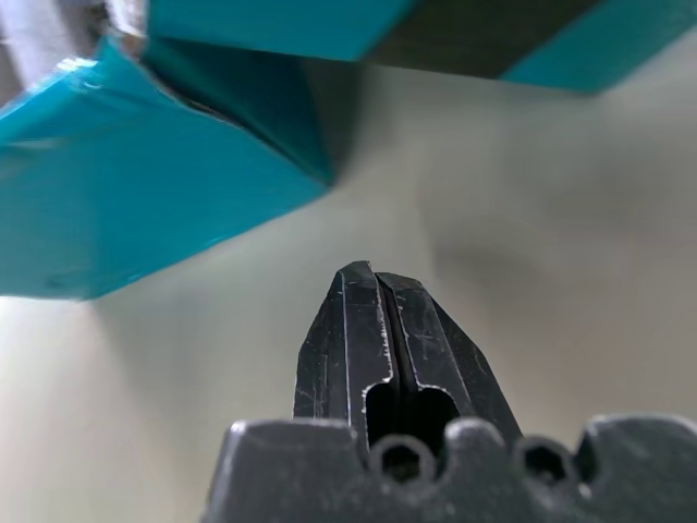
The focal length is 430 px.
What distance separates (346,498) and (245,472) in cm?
1.1

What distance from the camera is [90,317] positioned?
7.88 inches

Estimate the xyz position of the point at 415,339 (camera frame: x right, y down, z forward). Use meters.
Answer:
(0.011, 0.013, 0.068)

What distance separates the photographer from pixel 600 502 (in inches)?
1.85

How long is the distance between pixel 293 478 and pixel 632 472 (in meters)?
0.039

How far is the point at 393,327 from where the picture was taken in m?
0.072

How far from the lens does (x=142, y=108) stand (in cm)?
7.8

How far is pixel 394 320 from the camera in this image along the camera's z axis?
73 mm

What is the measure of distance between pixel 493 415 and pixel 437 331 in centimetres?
1.6

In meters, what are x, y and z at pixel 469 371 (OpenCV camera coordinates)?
(0.019, 0.017, 0.065)

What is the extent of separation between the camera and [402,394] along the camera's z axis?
0.204 ft

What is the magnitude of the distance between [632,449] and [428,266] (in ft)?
0.237

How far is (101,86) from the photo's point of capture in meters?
0.072

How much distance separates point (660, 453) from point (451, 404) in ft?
0.081

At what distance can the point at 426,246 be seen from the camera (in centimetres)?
12.2

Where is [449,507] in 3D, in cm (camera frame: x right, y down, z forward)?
(1.1, 2.7, 4.7)

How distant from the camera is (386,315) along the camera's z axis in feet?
0.240
